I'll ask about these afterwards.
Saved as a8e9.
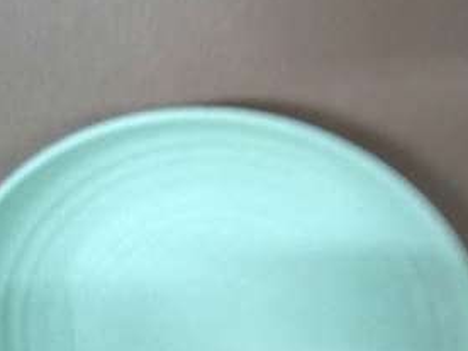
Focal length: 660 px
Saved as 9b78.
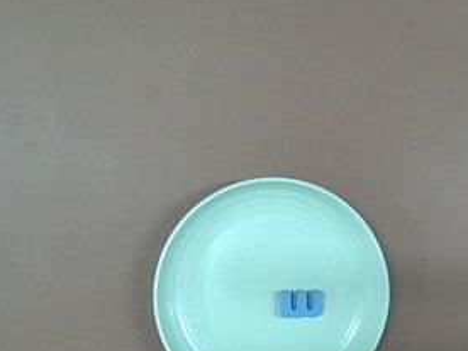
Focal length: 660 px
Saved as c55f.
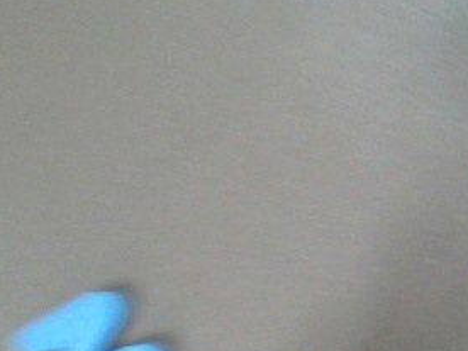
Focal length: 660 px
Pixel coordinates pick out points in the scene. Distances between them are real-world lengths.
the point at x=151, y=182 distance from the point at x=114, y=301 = 4 centimetres
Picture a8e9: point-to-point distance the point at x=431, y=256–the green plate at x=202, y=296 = 9 centimetres
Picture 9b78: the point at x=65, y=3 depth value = 58 centimetres
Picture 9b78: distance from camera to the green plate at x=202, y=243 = 56 centimetres
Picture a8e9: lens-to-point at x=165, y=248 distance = 24 centimetres
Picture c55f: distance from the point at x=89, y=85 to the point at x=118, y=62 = 1 centimetre
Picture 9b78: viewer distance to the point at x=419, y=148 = 59 centimetres
